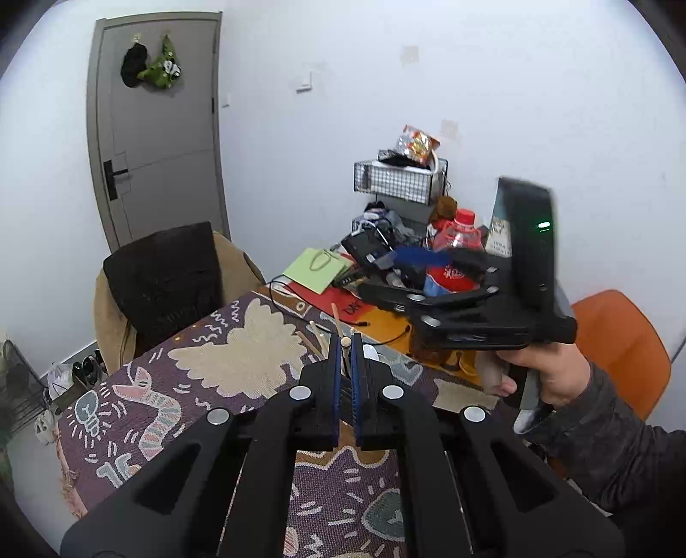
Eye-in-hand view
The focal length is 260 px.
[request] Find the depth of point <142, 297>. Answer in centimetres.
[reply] About 49.2 centimetres
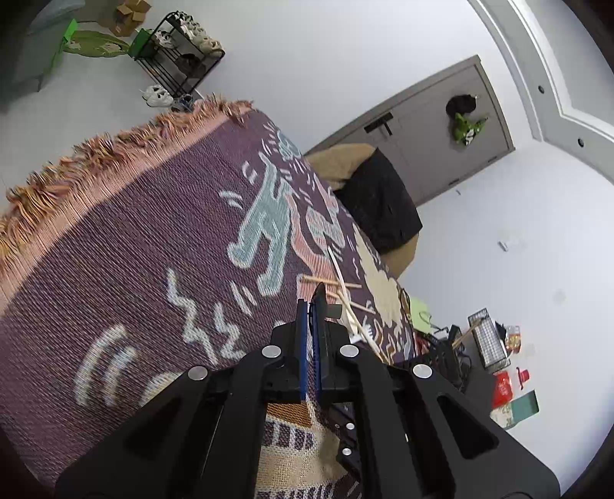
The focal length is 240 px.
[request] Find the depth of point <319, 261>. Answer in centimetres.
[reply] About 34.4 centimetres
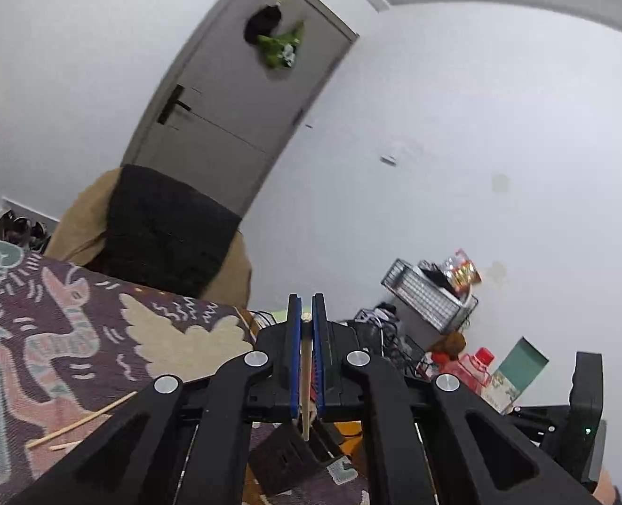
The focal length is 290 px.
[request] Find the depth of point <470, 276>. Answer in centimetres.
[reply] About 75.6 centimetres
